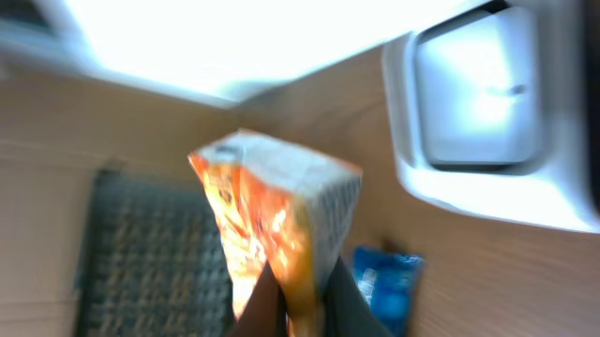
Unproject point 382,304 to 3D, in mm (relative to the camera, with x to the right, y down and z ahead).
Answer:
(70, 114, 251)

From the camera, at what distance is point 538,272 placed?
185 mm

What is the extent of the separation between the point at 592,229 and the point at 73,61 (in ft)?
2.67

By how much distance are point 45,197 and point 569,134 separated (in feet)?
2.65

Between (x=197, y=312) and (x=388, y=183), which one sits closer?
(x=388, y=183)

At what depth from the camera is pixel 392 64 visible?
0.34 meters

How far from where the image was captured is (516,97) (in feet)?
0.48

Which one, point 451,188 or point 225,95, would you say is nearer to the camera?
point 451,188

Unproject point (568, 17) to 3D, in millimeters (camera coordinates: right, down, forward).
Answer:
(118, -65, 131)

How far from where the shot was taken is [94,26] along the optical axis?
19.72 inches

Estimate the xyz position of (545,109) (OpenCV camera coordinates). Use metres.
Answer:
(0.113, -0.027, 0.137)

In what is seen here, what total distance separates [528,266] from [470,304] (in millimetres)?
51

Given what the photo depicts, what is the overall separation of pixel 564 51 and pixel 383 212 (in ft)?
0.68

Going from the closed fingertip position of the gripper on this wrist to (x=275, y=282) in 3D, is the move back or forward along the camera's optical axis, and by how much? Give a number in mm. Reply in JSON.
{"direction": "back", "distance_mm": 21}

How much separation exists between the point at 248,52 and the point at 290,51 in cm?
7.9

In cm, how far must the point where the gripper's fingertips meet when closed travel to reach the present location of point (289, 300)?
2.3

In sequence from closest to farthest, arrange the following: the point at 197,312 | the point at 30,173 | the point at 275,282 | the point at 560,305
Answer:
the point at 275,282, the point at 560,305, the point at 197,312, the point at 30,173

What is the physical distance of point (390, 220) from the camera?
0.30 m

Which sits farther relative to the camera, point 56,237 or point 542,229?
point 56,237

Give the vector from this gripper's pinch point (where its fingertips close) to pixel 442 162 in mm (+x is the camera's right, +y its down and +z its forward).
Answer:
(88, -38, 89)

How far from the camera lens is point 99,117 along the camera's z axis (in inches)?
25.63

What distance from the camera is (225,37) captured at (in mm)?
459

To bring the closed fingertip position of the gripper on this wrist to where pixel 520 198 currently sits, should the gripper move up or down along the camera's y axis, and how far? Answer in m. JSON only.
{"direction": "up", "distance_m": 0.020}

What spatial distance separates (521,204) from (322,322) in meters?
0.13

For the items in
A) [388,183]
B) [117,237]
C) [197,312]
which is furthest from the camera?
[197,312]

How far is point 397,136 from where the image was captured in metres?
0.31

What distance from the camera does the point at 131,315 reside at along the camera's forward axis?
1.542ft
